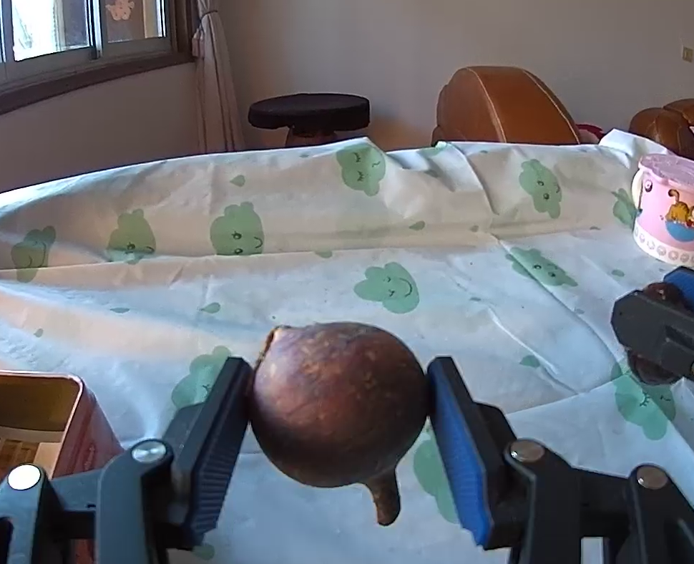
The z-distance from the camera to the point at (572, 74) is 206.7 cm.
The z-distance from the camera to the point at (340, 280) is 31.7 cm.
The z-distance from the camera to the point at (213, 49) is 194.7 cm.
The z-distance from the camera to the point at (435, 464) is 18.3 cm.
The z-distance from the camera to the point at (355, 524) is 15.8 cm.
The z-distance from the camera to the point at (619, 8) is 179.1 cm.
